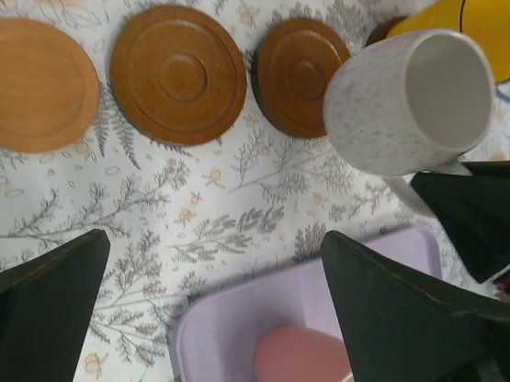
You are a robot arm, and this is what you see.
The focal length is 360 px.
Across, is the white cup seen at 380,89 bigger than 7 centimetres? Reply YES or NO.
YES
